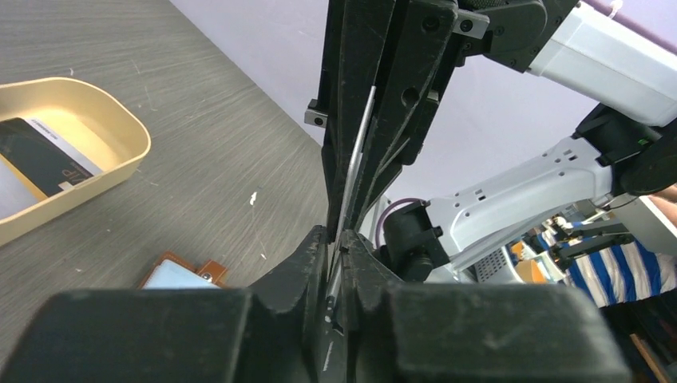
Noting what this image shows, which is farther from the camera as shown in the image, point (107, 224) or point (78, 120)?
point (78, 120)

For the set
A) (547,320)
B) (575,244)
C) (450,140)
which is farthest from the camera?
(575,244)

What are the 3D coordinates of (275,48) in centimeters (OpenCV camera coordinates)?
(-12.1, -28.2, 66.6)

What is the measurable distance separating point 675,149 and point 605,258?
3.518ft

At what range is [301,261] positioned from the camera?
10.3cm

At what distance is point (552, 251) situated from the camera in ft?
4.025

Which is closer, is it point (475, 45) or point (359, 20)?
point (359, 20)

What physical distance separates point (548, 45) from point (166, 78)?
47.2cm

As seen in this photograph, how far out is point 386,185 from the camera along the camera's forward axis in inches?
8.21

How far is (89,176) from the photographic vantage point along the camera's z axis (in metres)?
0.306

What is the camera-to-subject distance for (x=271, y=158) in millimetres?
556

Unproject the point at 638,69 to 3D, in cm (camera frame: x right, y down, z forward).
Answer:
(25.2, -10.4, 28.7)

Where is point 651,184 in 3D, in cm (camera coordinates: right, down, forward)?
(32.6, -0.9, 35.5)

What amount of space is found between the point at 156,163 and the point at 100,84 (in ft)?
0.389

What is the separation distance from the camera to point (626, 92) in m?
0.301

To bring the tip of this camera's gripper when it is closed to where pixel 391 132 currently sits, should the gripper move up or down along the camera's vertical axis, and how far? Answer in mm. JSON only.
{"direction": "up", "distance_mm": 48}

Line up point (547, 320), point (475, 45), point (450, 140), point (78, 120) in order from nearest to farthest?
point (547, 320) → point (475, 45) → point (78, 120) → point (450, 140)

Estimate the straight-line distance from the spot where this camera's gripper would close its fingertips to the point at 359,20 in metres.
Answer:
0.097

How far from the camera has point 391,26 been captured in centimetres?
16.0

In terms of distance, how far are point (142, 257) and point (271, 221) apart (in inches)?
7.02

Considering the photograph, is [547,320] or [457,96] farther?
[457,96]

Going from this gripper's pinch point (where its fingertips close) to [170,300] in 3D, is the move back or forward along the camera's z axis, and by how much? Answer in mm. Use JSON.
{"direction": "back", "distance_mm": 116}

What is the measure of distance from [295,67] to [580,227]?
1.093 metres

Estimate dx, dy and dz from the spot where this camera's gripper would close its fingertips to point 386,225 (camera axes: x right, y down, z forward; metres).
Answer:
(0.067, 0.025, 0.315)

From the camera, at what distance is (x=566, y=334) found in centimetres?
3.1

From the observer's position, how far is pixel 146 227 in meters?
0.328

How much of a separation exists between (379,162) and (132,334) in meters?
0.147
